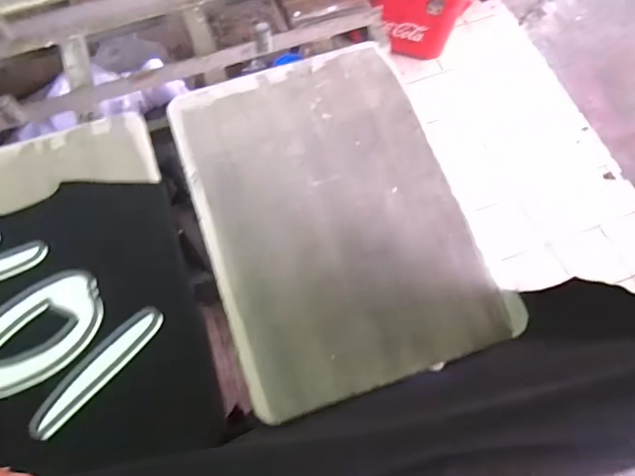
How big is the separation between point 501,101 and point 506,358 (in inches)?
62.50

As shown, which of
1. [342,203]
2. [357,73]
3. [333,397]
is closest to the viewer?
[333,397]

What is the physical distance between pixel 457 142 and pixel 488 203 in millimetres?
263

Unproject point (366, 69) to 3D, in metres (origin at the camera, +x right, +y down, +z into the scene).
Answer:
(0.085, -0.299, 0.806)

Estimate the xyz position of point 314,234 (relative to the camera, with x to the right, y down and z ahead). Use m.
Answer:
(-0.006, -0.005, 0.689)

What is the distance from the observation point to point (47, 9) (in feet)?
2.722

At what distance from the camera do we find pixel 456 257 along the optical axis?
2.248 ft

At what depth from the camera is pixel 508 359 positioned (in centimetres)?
61.7

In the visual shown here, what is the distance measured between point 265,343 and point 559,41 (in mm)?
2211

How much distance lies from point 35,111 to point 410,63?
61.37 inches

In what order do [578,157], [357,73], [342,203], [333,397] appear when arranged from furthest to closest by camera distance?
[578,157], [357,73], [342,203], [333,397]

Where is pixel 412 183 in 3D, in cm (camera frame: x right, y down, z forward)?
(15.1, -8.7, 73.0)

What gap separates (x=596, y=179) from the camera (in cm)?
178.6

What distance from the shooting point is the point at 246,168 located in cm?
72.6

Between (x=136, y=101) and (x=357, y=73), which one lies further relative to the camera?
(x=136, y=101)

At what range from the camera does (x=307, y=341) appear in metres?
0.631

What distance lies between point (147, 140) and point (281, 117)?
8.98 inches

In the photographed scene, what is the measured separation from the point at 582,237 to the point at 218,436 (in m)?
1.522

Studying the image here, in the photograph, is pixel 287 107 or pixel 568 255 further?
pixel 568 255

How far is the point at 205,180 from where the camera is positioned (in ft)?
2.343

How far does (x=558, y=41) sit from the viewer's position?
7.111 ft

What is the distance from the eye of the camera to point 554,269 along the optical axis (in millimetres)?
1576

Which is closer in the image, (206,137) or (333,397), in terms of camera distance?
(333,397)
